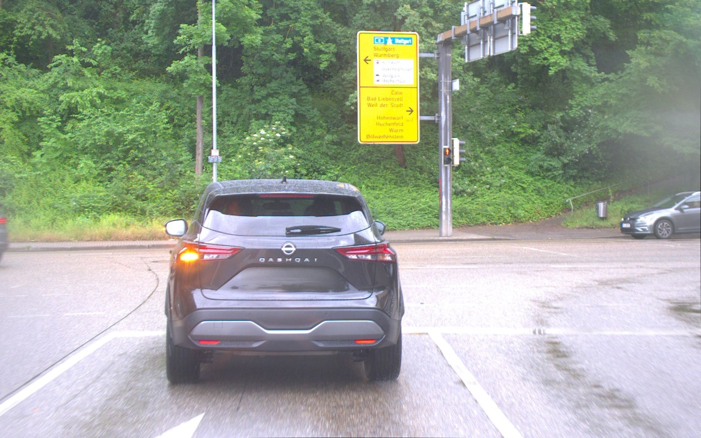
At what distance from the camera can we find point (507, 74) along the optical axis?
5608 centimetres

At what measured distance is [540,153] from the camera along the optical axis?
4861 cm

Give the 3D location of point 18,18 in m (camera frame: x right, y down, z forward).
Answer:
(-13.16, -7.79, 49.89)

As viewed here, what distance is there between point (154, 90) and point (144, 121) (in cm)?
452

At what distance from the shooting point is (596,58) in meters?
57.2

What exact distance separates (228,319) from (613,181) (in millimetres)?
41771

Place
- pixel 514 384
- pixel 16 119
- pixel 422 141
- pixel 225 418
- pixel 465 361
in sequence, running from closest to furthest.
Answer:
pixel 225 418 < pixel 514 384 < pixel 465 361 < pixel 422 141 < pixel 16 119

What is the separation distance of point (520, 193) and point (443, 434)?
39.1m

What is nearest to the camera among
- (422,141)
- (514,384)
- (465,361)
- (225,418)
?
(225,418)

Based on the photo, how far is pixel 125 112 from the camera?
4377cm

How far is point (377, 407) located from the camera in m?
8.95

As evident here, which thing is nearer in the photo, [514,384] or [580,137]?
[514,384]

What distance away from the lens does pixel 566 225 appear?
147 feet

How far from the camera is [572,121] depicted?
49010mm

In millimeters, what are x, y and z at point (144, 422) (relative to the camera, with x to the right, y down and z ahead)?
(-1401, 1423, 8600)

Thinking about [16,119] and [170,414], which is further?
[16,119]

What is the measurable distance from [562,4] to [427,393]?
39029 millimetres

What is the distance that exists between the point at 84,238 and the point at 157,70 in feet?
52.3

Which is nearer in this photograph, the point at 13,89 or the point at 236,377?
the point at 236,377

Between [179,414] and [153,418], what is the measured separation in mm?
206

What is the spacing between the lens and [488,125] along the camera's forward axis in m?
48.4

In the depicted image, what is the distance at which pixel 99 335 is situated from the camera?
45.1 ft

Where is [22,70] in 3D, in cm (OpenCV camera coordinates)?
(-1191, -524, 4570)
